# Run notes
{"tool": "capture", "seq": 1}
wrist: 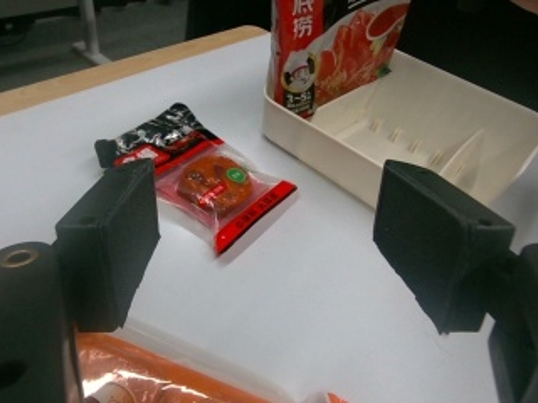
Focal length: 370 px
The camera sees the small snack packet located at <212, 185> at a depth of thirty centimetres.
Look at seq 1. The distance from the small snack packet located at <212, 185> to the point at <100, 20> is two hundred twenty-three centimetres.
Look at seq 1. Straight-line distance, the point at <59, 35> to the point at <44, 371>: two hundred twenty-eight centimetres.
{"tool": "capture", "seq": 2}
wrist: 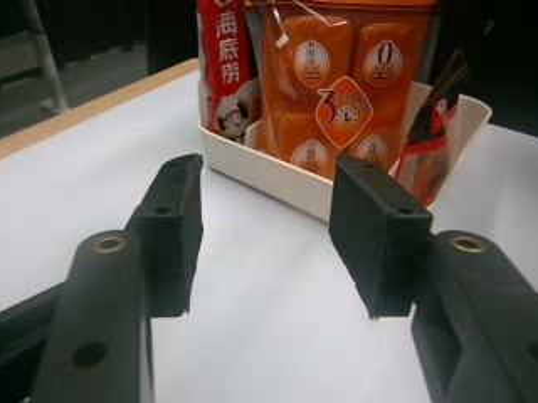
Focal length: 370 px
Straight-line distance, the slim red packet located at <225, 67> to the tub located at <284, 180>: eleven centimetres.
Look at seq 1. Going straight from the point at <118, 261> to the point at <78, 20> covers two hundred forty-three centimetres.
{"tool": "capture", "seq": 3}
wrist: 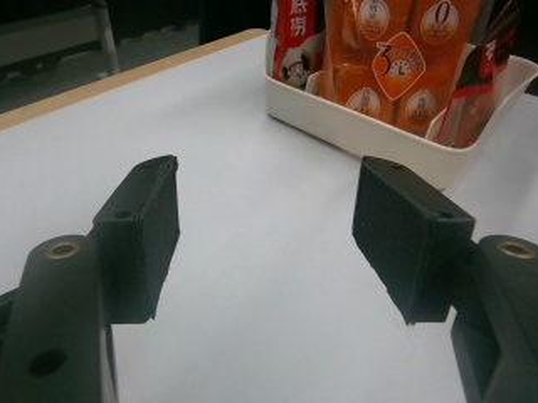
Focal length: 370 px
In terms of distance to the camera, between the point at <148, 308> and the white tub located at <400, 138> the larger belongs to the white tub located at <400, 138>.
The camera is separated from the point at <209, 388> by twenty centimetres.
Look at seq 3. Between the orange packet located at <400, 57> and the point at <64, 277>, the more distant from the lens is the orange packet located at <400, 57>.
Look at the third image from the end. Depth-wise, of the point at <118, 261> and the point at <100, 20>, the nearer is the point at <118, 261>.
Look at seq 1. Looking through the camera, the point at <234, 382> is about twenty-one centimetres away.
